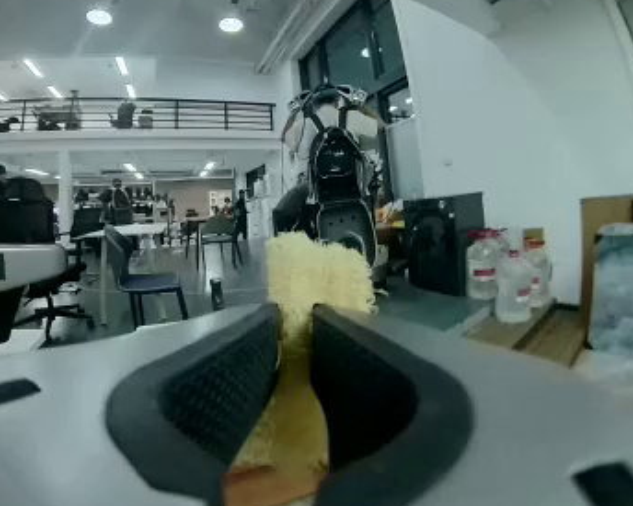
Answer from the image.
* **the spot at pixel (170,124) distance from lens:** 16 feet
* **the spot at pixel (389,30) camera distance:** 10 feet
* **line length the spot at pixel (499,221) to the yellow sponge located at (315,278):** 9 feet
